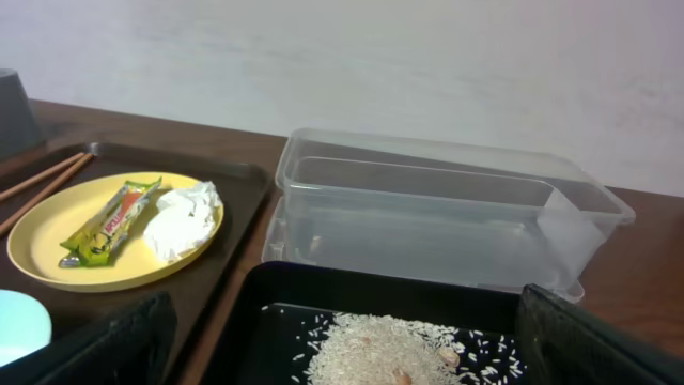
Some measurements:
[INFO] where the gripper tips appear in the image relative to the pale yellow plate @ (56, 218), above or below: below
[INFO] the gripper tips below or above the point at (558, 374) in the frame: above
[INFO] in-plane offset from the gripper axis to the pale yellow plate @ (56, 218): 293 mm to the left / 102 mm down
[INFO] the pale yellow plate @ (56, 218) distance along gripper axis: 236 mm
